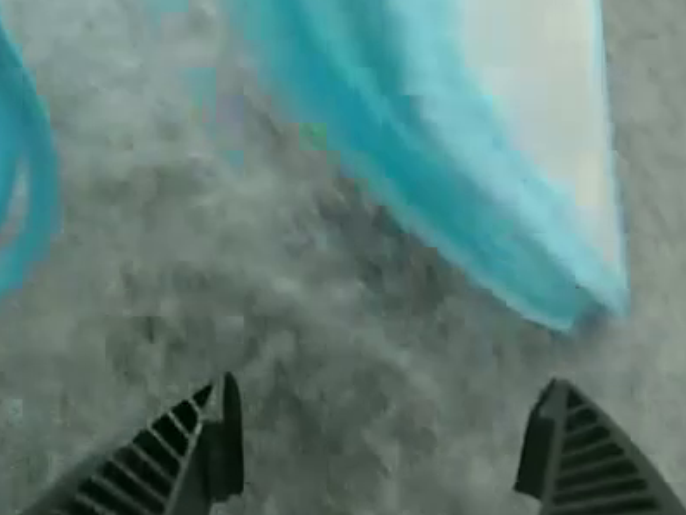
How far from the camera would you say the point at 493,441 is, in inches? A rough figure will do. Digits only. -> 9
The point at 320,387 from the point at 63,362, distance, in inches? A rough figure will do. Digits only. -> 3
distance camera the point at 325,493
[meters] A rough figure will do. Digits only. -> 0.21
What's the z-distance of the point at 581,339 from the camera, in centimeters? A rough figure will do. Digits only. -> 25
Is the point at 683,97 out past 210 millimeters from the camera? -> Yep
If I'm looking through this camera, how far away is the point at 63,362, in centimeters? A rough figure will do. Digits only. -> 19
